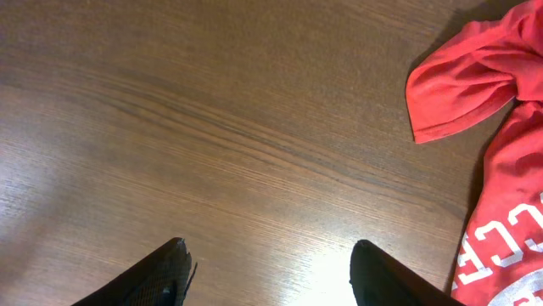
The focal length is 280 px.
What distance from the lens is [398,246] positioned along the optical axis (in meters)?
0.324

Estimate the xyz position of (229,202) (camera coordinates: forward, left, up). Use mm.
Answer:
(311, 45, -57)

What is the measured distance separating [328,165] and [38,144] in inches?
12.56

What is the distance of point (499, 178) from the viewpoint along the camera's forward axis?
294 millimetres

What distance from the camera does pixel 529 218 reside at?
0.293 meters

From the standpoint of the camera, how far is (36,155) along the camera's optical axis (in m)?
0.299

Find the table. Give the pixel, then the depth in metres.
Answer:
(212, 127), 0.299 metres

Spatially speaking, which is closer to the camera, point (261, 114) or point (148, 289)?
point (148, 289)

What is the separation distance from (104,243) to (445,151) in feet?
1.324

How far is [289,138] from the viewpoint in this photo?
0.994 feet

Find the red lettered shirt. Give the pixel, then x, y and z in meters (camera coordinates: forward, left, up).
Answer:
(506, 222), at (0.299, -0.260, -0.076)

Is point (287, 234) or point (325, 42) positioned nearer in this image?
point (325, 42)

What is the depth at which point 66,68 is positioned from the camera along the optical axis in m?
0.287

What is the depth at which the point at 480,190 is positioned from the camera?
317 mm

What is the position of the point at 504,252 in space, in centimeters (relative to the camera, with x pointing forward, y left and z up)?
(30.4, -26.2, -11.1)

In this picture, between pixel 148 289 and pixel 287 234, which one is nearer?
pixel 148 289

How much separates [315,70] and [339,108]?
0.161 ft

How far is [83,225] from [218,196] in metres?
0.158

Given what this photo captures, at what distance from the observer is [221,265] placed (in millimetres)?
322
